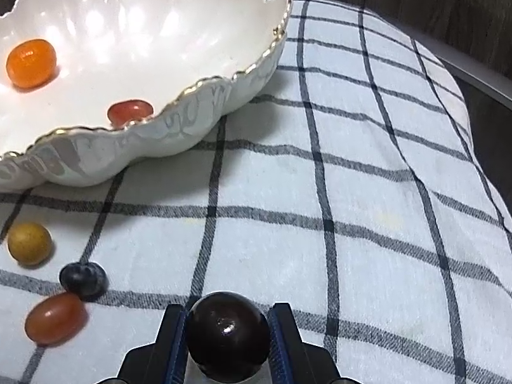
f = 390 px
(1) How much is the width of the dark cherry at (x=226, y=329)?
Solution: 2.4 centimeters.
(2) Please give distance of the dark cherry at (x=226, y=329) from the orange at (x=32, y=59).
Solution: 27.7 centimeters.
(3) Can you tell how far the blue-checked cloth is from the camera?
Solution: 20.3 centimeters.
